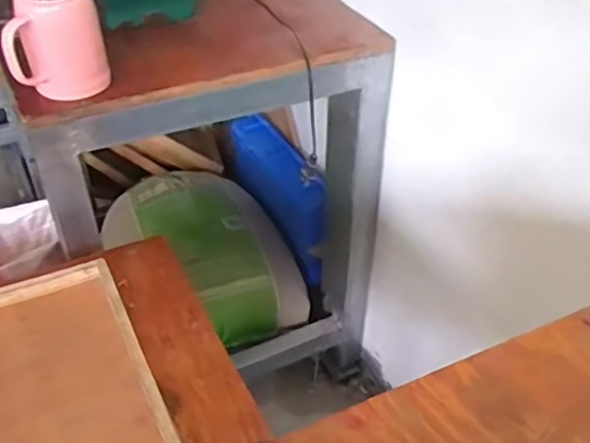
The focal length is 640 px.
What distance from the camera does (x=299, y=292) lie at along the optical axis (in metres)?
1.299

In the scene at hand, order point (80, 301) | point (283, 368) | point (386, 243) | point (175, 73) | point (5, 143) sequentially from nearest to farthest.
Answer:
point (80, 301) < point (175, 73) < point (386, 243) < point (283, 368) < point (5, 143)

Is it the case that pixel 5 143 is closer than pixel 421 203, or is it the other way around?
pixel 421 203

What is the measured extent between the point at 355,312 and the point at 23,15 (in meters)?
0.778

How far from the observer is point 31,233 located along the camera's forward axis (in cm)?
103.3

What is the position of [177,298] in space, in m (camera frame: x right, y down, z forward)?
(-0.147, 0.097, 0.799)

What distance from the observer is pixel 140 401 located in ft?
2.130

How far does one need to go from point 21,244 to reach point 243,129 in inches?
21.38

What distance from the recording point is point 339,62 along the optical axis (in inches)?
34.54

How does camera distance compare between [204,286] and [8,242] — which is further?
[204,286]

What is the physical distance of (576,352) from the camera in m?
0.454

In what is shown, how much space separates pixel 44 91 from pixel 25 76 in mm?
25

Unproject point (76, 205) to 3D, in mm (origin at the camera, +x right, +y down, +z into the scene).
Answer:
(-292, -21, 871)

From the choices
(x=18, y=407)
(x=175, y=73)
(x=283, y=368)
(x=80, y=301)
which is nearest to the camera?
(x=18, y=407)

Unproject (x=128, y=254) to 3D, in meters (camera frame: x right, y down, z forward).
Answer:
(-0.222, 0.045, 0.867)

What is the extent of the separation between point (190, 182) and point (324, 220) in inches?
13.07

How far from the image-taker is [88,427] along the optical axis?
2.067 feet

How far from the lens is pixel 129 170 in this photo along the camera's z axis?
1567 millimetres

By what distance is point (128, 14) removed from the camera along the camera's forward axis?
2.930 ft

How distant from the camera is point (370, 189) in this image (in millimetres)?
1079

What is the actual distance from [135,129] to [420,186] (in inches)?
18.23

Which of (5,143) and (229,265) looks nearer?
(229,265)

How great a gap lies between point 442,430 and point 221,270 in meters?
0.840
